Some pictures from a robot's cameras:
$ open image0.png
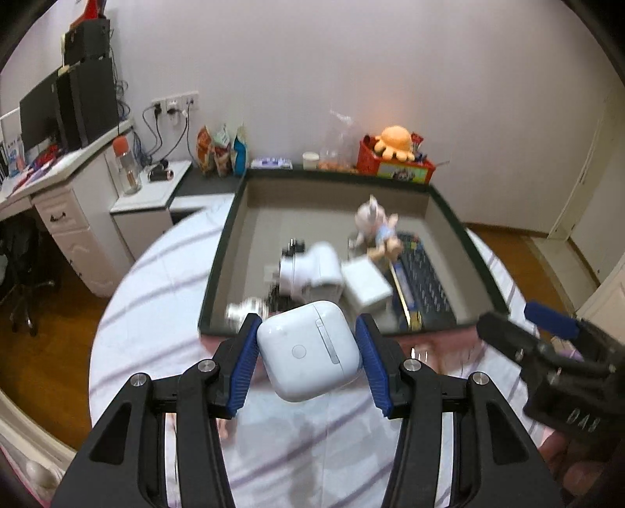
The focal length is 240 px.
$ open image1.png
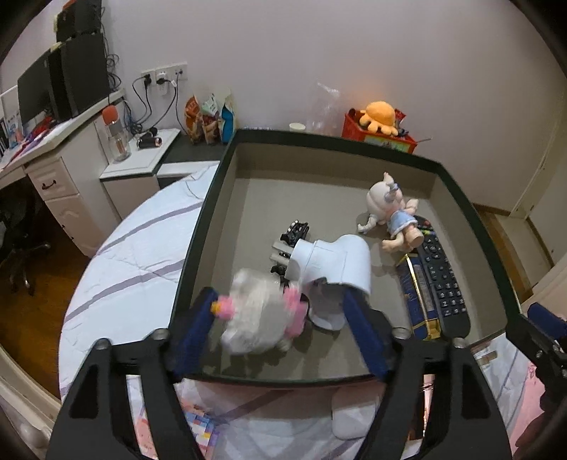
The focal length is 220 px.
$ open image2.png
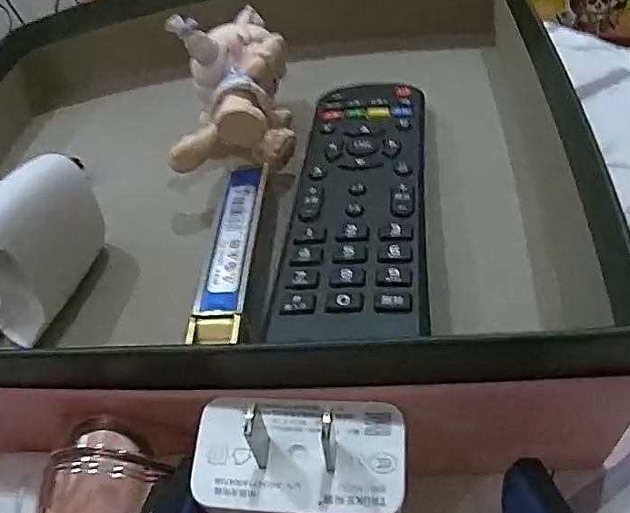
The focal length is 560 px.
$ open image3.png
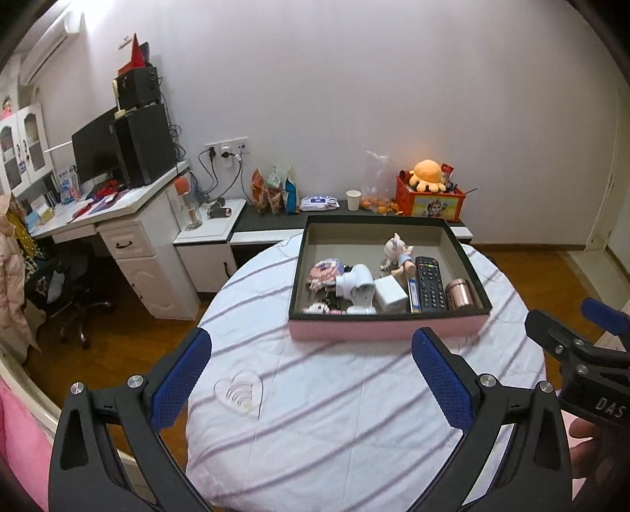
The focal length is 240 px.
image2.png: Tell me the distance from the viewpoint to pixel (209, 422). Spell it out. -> one hundred five millimetres
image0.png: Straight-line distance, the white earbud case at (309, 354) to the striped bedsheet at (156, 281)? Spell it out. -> two hundred seventeen millimetres
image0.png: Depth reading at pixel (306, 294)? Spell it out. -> two hundred sixteen millimetres
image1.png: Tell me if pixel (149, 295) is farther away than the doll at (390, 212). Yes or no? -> no
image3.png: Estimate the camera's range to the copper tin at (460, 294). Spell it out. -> three hundred five millimetres
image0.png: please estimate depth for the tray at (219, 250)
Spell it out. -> two hundred one millimetres
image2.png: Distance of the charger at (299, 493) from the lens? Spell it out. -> ninety-four millimetres
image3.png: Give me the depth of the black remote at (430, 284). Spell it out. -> three hundred fifty-eight millimetres
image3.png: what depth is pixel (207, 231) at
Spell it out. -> one thousand ninety-three millimetres
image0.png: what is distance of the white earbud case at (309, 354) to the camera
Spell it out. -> ninety-nine millimetres
